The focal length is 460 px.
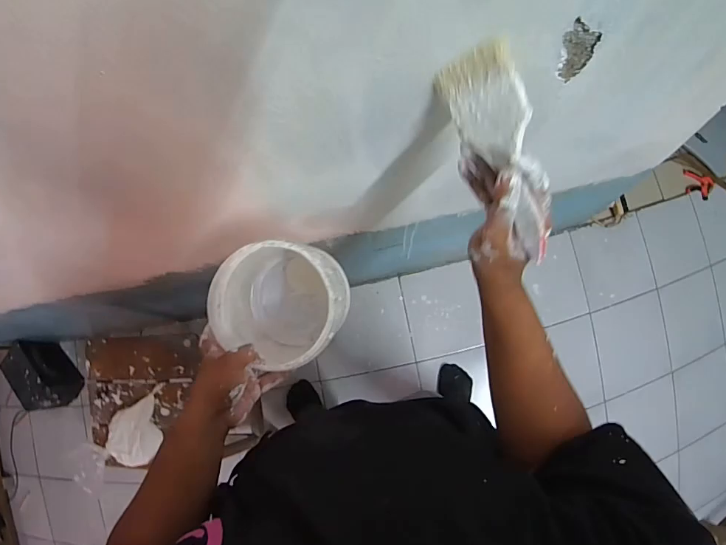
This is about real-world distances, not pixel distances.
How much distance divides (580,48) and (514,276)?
0.764 ft

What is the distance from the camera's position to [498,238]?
366 millimetres

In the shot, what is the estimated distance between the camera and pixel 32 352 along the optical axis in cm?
123.0

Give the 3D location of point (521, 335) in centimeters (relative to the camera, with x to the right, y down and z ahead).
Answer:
(14.9, 6.0, 40.2)

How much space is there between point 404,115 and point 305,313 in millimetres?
331

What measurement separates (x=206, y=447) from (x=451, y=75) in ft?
1.379

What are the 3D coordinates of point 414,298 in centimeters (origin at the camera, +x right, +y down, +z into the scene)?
(16.0, 8.1, 139.4)

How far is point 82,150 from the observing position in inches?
12.99

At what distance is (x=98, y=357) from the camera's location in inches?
34.87

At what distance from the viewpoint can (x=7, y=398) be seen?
1.429 meters

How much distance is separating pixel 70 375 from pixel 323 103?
146.1 cm

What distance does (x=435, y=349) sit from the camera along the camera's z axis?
4.420 feet

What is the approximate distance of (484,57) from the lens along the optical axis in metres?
0.343

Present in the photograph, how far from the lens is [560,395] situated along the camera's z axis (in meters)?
0.391

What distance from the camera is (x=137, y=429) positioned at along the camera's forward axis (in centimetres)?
81.8

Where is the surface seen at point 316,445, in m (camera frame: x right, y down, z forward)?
(-0.122, 0.518, 1.287)
